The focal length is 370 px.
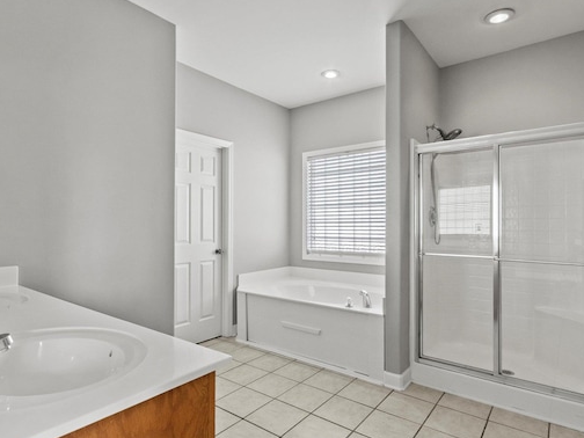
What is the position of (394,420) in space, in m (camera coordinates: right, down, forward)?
(0.63, 1.24, 2.27)

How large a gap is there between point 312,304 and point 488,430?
1.51 metres

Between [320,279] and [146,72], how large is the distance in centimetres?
280

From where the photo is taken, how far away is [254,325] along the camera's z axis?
363cm

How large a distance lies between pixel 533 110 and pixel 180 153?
3126 millimetres

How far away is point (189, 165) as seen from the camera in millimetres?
3599

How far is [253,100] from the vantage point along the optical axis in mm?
4139

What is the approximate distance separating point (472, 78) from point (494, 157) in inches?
44.3

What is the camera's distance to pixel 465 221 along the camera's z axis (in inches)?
107

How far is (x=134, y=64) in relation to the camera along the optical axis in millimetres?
2386

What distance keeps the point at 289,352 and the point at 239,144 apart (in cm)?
219

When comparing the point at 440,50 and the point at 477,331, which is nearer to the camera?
the point at 477,331

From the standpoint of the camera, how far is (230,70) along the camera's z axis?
11.5ft

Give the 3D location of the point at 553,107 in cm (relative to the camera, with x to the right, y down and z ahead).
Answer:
(212, -91, 295)

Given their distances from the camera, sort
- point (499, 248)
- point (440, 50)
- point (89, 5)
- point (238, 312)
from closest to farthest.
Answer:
point (89, 5)
point (499, 248)
point (440, 50)
point (238, 312)

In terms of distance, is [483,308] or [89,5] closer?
[89,5]

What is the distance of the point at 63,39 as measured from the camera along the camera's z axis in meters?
2.02

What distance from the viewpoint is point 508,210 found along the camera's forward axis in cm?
254

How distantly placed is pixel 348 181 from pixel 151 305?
252 cm

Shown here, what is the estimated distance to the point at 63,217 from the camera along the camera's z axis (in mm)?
2020

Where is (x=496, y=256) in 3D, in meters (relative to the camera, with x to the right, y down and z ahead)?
(1.44, 0.26, 2.58)

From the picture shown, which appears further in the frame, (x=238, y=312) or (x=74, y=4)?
(x=238, y=312)

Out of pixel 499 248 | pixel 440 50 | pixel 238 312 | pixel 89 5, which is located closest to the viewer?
pixel 89 5
